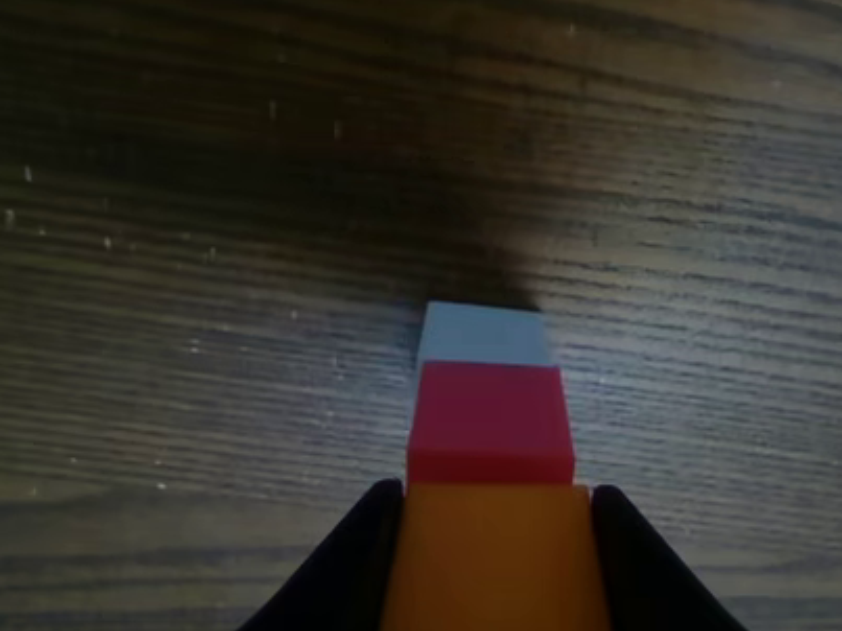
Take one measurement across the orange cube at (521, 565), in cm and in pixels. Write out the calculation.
Actual size ≈ 2.4 cm
Endpoints: (393, 565), (598, 565)
Size in pixels = 598 - 393 = 205 px
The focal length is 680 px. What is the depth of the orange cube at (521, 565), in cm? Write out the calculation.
Depth = focal length × actual size / size in pixels = 680 × 2.4 / 205 = 8.0 cm
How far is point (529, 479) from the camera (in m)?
0.100
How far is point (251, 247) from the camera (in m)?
0.145
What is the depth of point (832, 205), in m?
0.142
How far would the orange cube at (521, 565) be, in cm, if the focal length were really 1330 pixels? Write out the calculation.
Depth = focal length × actual size / size in pixels = 1330 × 2.4 / 205 = 15.6 cm
